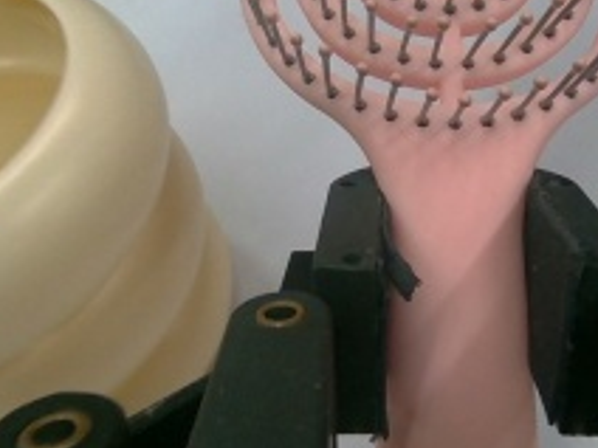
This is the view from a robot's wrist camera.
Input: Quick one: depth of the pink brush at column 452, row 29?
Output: 3.4 inches, roughly.
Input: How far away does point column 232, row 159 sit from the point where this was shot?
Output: I'd estimate 9.5 inches.
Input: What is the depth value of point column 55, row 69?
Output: I'd say 6.4 inches.
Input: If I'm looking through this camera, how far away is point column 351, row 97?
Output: 3.8 inches, roughly.
